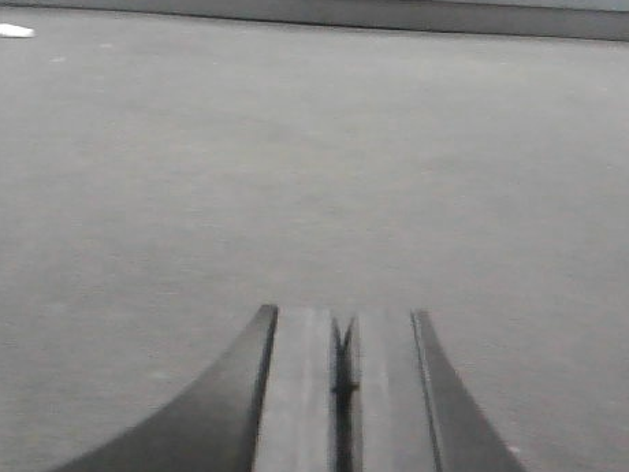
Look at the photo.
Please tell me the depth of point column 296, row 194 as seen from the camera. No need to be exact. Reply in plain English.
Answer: Depth: 47 centimeters.
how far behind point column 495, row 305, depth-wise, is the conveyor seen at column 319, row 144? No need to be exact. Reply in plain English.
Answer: by 19 centimeters
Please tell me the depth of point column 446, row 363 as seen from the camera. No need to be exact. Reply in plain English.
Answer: The depth is 10 centimeters.
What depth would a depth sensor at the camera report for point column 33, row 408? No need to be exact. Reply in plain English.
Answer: Around 28 centimeters.
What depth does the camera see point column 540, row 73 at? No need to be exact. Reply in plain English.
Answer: Estimated at 80 centimeters.
